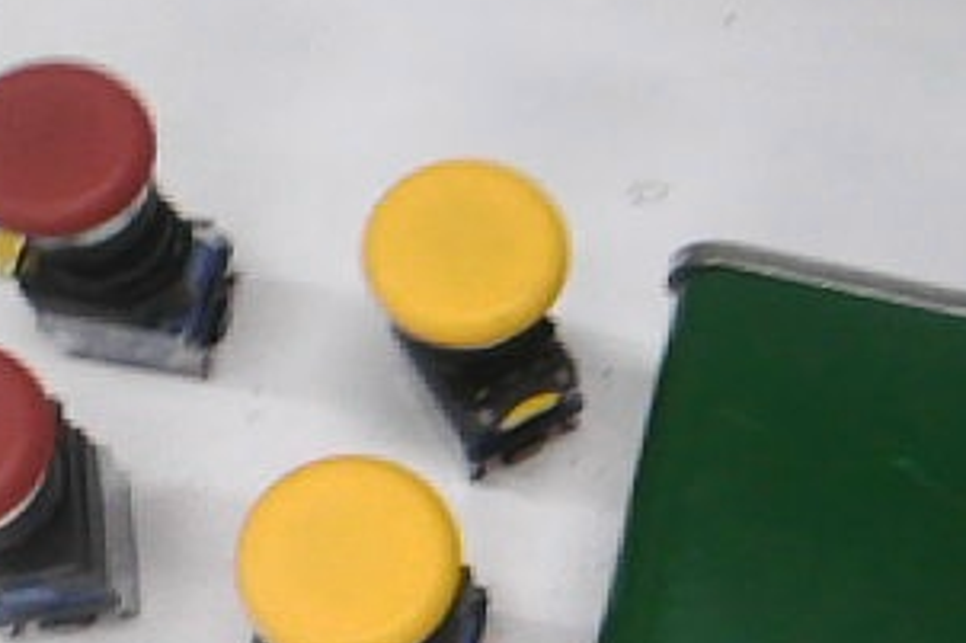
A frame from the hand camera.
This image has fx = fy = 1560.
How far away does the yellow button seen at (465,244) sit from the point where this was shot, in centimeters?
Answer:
28.8 centimeters or so.
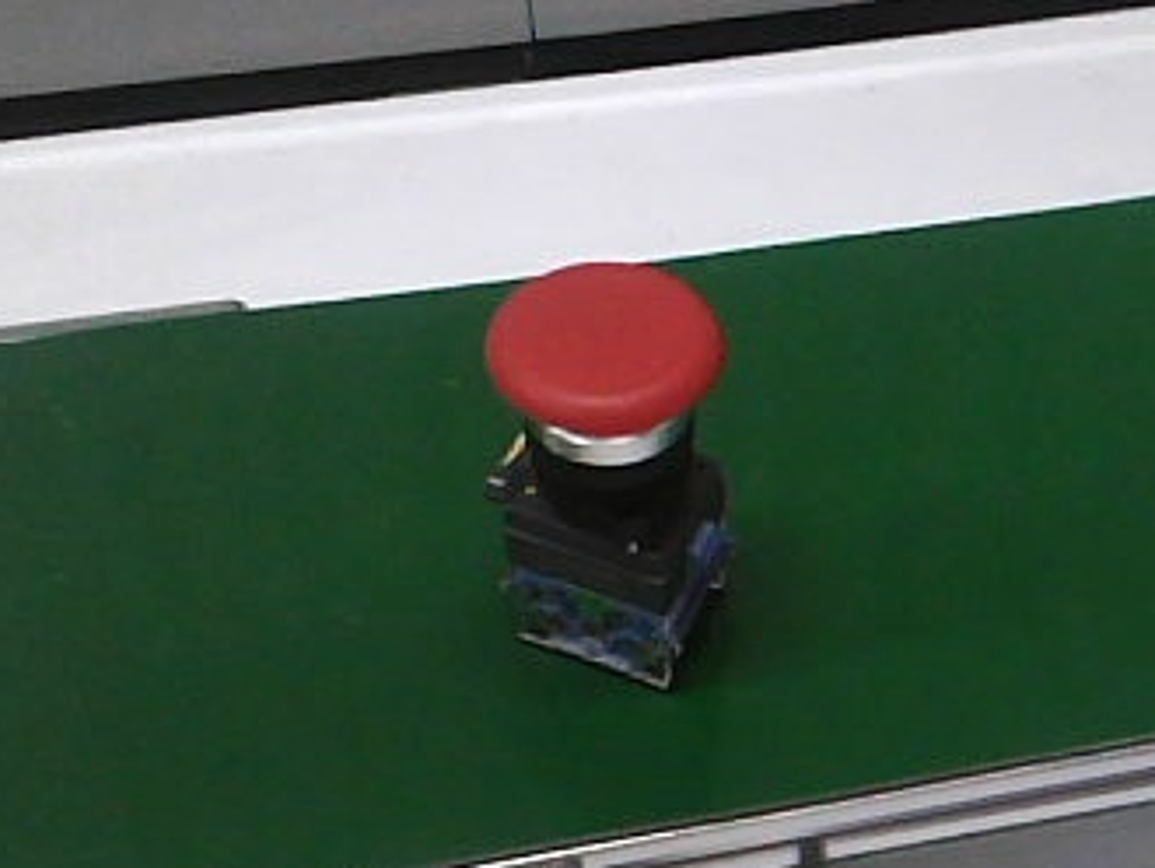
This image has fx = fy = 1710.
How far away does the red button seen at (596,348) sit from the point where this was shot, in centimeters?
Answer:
27.5 centimeters or so.
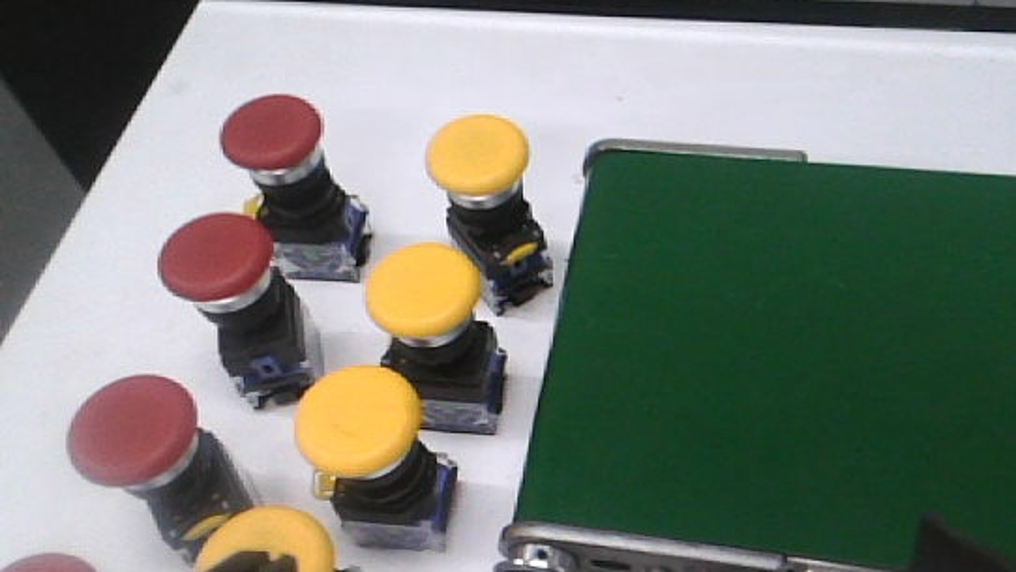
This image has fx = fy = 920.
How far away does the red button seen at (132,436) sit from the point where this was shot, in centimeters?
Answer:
27.9 centimeters or so.
